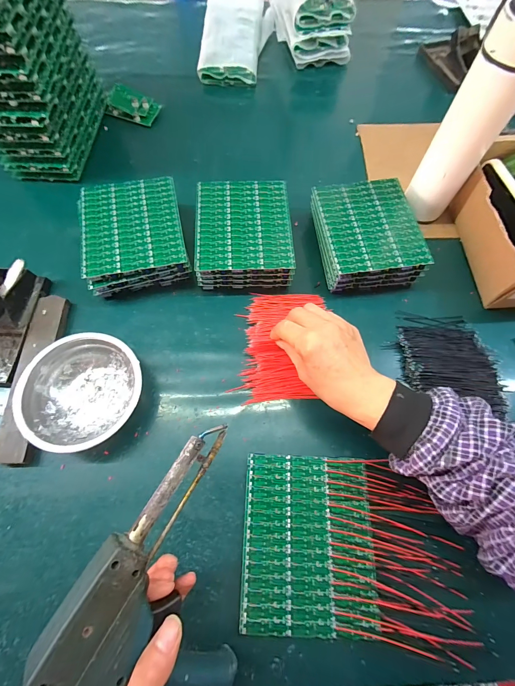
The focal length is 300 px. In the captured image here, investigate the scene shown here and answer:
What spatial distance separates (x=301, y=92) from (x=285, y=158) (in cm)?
22.0

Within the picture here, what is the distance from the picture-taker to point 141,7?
67.8cm

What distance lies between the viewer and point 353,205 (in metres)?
0.41

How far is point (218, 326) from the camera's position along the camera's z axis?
0.40 m

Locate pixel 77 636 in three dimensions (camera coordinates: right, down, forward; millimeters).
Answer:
(-108, 177, 182)

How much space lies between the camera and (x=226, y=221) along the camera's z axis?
40.3cm

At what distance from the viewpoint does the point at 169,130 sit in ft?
1.79

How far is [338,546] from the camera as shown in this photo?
0.964ft

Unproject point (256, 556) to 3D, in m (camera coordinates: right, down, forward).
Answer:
(-0.001, 0.206, 0.291)

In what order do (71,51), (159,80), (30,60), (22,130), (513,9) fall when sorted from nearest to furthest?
1. (513,9)
2. (30,60)
3. (22,130)
4. (71,51)
5. (159,80)

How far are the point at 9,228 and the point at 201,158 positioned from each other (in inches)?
12.50

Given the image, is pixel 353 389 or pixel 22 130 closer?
pixel 353 389

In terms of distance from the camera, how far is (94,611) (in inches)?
7.41

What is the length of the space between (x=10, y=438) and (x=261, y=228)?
0.38 metres

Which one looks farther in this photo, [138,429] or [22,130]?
[22,130]

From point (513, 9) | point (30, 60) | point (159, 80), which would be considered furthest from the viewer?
point (159, 80)

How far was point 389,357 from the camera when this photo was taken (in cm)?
39.2

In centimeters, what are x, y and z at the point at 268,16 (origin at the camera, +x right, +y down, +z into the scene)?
(2.4, -70.7, 65.4)

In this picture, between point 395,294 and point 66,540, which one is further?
point 395,294

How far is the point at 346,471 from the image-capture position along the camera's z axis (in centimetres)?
32.2

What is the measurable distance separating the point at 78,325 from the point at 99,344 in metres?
0.06

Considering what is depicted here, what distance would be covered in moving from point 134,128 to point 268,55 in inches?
13.63

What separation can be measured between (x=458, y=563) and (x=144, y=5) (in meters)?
1.14
